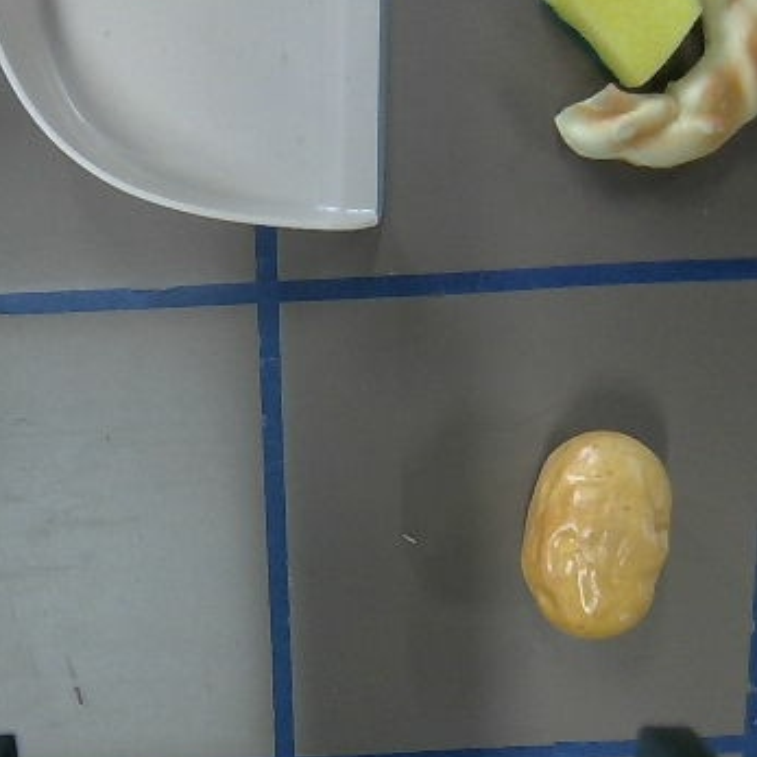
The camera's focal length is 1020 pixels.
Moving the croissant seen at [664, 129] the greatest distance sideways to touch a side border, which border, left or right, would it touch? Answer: left
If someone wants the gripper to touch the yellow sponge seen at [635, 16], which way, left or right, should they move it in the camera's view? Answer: right
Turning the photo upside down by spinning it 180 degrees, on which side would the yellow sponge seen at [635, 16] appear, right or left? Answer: left
